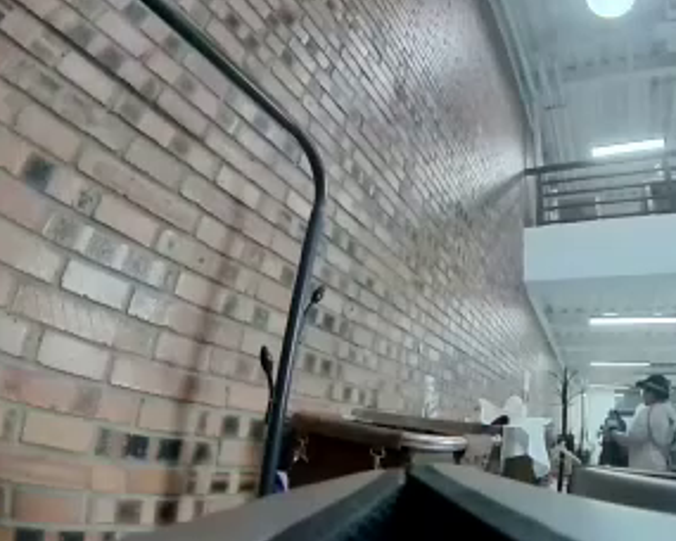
Depth comparison of the rack pole at (290, 364) and pixel (311, 126): the farther is pixel (311, 126).
Comparing pixel (653, 333) with pixel (392, 98), the object at greater depth is pixel (653, 333).
When pixel (361, 91) and pixel (447, 41) are compared by distance to the camera, the closer is pixel (361, 91).
The camera is separated from pixel (328, 65) by 109.9 centimetres.
The distance from the camera to pixel (195, 409) comes out to 68.4 centimetres.
Measured in 3D, the distance from pixel (392, 98) to the rack pole at (290, 364) is 125.1 centimetres.
